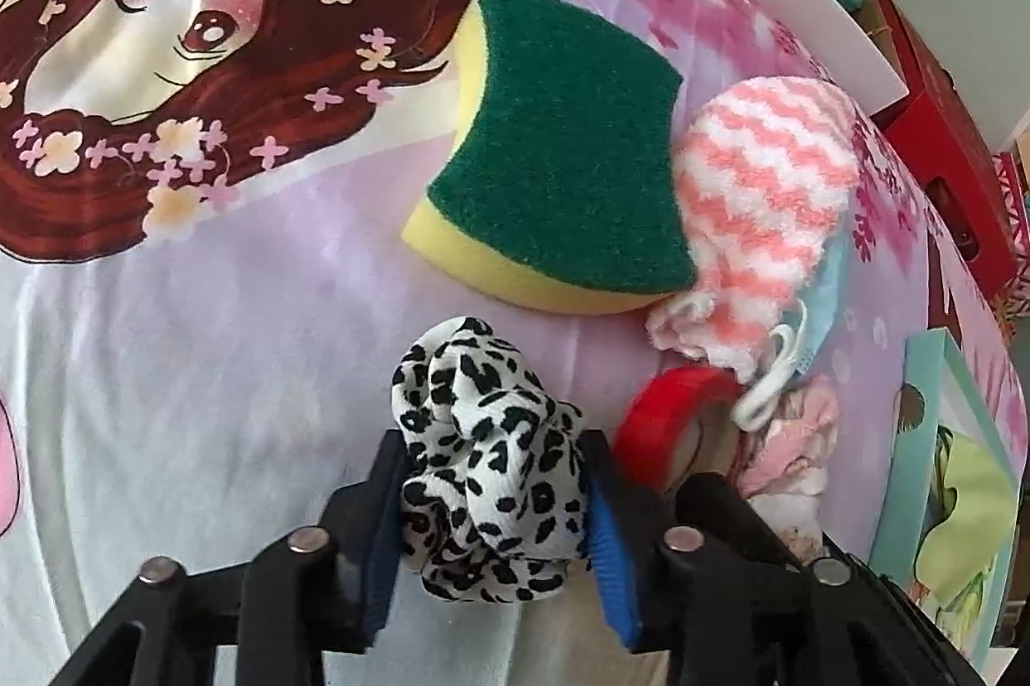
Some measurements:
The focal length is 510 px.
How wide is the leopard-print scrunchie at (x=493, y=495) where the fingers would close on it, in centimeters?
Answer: 3.6 cm or so.
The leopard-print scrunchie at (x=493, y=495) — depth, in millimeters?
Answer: Depth: 93 mm.
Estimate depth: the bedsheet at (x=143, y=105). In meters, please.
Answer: Roughly 0.116 m from the viewpoint.
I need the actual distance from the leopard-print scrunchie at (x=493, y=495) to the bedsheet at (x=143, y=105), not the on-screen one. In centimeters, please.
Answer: It comes to 14.3 cm.
